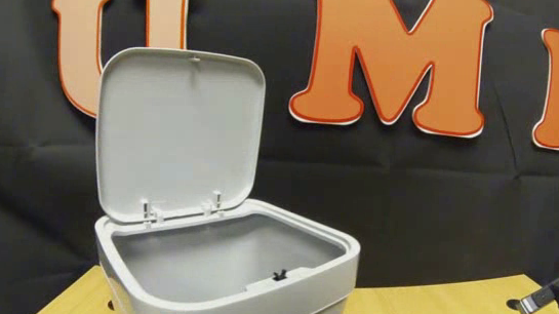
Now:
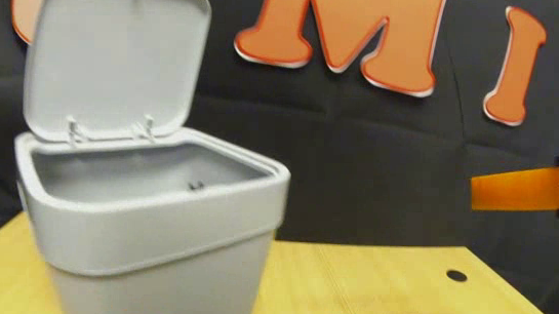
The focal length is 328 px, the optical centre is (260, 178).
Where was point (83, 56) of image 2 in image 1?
[148, 137]
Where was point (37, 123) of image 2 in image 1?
[112, 206]
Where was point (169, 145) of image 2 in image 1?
[238, 216]
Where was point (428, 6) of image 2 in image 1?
[468, 44]
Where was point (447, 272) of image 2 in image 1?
[507, 302]
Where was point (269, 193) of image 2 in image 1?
[345, 268]
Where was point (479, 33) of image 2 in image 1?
[519, 60]
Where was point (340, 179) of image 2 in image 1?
[402, 226]
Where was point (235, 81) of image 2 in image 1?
[292, 143]
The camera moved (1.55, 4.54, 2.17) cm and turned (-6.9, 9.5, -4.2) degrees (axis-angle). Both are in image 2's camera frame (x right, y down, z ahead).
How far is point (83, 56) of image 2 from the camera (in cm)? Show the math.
Match in image 1: (148, 137)
Lens distortion: too large to triangulate
Estimated depth ≈ 29.5 cm
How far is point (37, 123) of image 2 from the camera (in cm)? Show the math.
Match in image 1: (112, 206)
Lens distortion: too large to triangulate
Estimated depth ≈ 29.0 cm
